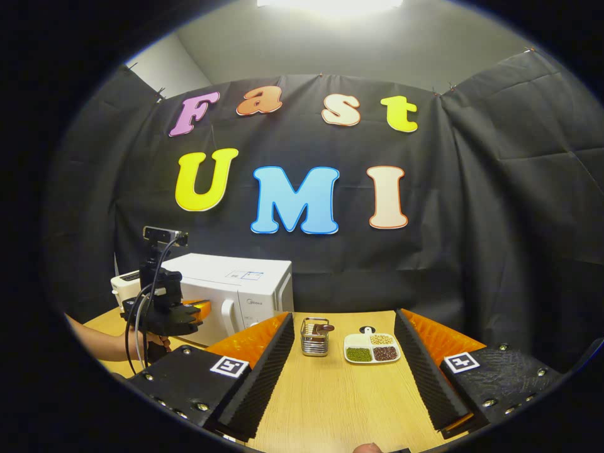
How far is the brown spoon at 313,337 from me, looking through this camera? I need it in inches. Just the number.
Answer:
17.4
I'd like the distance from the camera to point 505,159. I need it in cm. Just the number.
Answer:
44.4
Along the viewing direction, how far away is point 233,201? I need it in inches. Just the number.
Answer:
31.8
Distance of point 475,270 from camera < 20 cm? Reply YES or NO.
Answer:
NO
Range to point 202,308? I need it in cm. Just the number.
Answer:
36.8
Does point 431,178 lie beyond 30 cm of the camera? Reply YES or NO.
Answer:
YES
